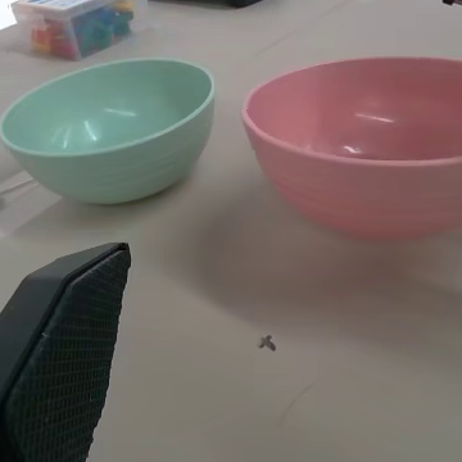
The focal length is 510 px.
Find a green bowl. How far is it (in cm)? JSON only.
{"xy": [108, 134], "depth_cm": 37.0}
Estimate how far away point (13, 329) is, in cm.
6.6
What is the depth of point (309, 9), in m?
0.604
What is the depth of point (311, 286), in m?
0.236
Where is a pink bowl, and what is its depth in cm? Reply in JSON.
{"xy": [371, 144], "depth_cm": 29.9}
